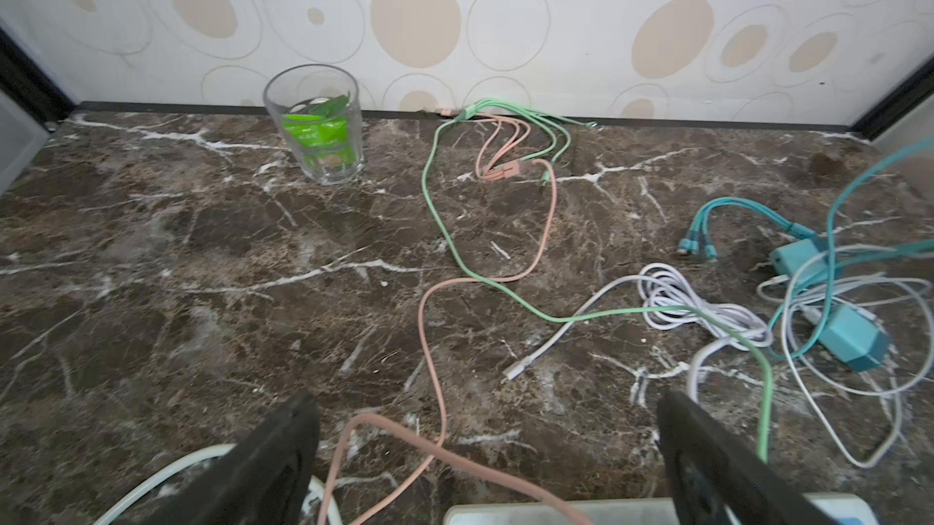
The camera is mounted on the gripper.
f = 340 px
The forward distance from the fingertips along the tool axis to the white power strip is 6.6 centimetres.
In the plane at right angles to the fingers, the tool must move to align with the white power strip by 24.9 centimetres right and 19.1 centimetres down.
